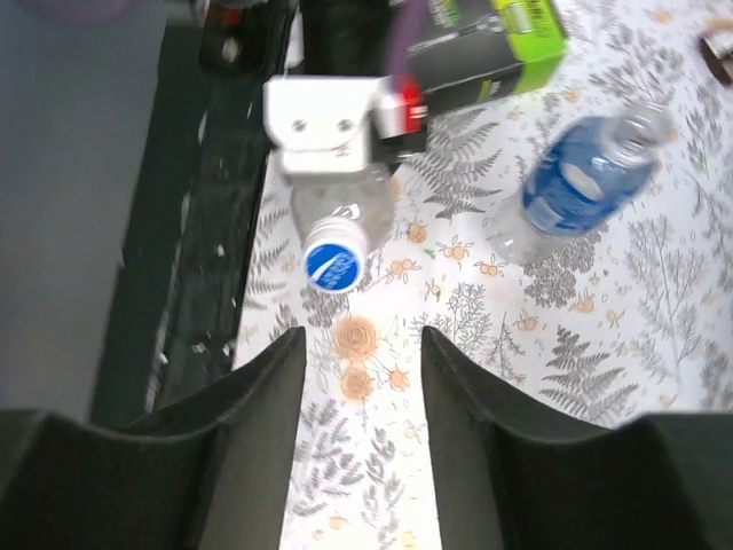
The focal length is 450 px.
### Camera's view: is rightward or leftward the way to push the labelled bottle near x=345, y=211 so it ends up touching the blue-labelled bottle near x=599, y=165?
rightward

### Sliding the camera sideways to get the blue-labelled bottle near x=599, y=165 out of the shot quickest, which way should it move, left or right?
left

